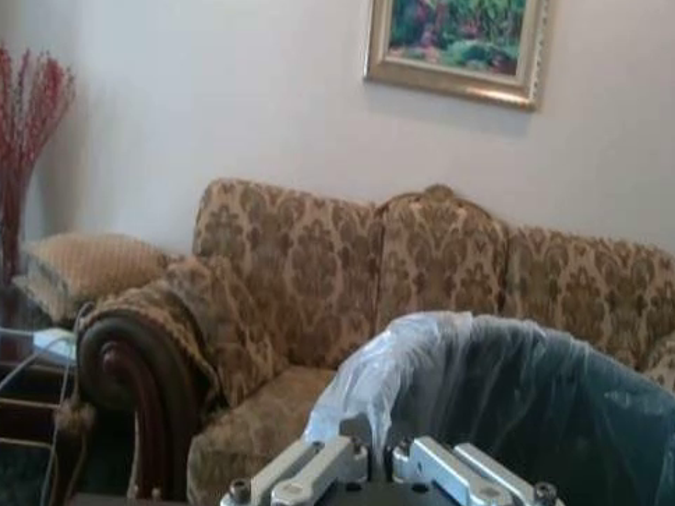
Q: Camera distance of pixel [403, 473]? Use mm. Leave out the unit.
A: 174
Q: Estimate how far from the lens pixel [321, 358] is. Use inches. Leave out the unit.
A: 70.4
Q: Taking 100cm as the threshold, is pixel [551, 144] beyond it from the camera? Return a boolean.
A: True
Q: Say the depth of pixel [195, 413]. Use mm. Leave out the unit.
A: 1282
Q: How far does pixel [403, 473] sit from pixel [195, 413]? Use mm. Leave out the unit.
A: 1219
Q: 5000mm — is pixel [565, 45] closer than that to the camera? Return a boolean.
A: True
